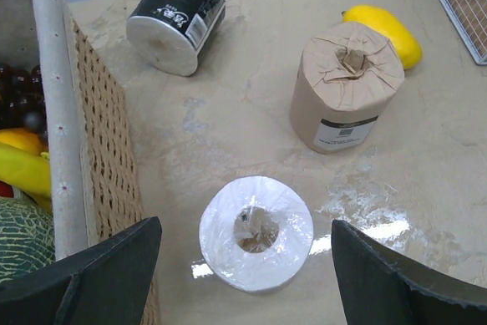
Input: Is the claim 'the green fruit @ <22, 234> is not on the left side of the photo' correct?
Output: no
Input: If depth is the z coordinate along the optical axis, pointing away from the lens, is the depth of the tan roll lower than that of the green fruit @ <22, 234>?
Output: no
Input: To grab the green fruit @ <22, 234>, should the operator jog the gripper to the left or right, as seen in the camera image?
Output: left
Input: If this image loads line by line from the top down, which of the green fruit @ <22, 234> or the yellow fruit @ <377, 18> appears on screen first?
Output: the yellow fruit
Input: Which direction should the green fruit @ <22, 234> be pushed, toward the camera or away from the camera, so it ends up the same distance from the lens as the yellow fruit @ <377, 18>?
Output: away from the camera
